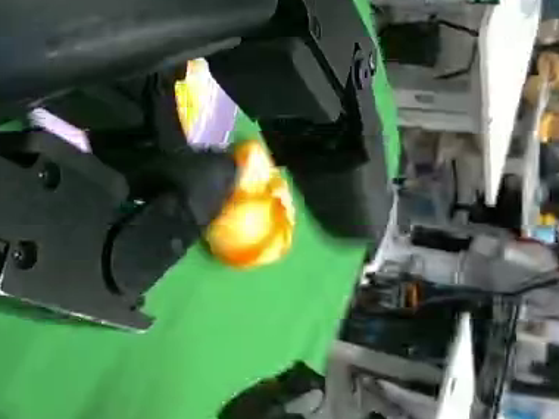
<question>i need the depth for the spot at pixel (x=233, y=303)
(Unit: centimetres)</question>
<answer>51</answer>
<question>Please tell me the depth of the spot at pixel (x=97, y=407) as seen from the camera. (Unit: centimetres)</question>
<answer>38</answer>
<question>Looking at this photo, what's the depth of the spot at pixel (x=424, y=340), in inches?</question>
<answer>105</answer>
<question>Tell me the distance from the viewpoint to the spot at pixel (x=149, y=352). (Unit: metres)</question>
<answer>0.42</answer>
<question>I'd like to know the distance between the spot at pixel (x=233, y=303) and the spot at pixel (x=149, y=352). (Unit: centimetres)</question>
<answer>11</answer>
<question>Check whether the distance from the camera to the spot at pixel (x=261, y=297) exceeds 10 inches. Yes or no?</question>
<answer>Yes.</answer>
